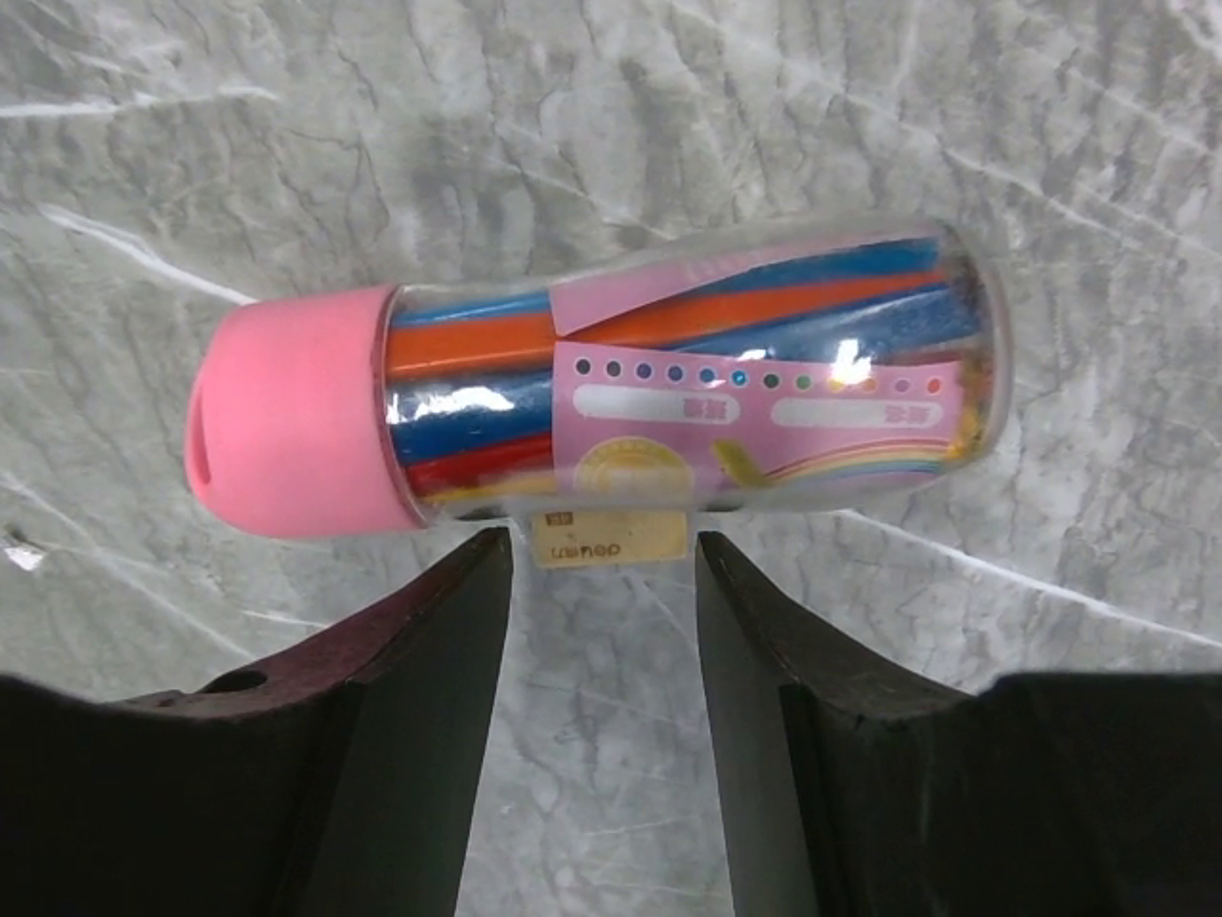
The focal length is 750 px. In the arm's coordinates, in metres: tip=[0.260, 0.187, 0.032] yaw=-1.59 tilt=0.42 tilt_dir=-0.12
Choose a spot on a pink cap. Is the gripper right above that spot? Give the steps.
Pink cap: pixel (291, 459)
Spot straight below the gripper: (598, 532)
Error right in the image: about -0.047 m
Error up in the image: about 0.031 m
Image right, in the arm's axes = (cos(yaw), sin(yaw)) = (cos(-1.59), sin(-1.59)) = (-0.019, -1.000)
Image up, in the arm's axes = (-sin(yaw), cos(yaw)) = (1.000, -0.019)
Move = error right * image right + error up * image up = -0.047 * (-0.019, -1.000) + 0.031 * (1.000, -0.019) = (0.032, 0.046) m
New position = tip + move = (0.260, 0.187) + (0.032, 0.046) = (0.292, 0.233) m
Distance to move = sqrt(0.032^2 + 0.046^2) = 0.056 m
Lined up (within 0.02 m)? 0.056 >= 0.02, so no
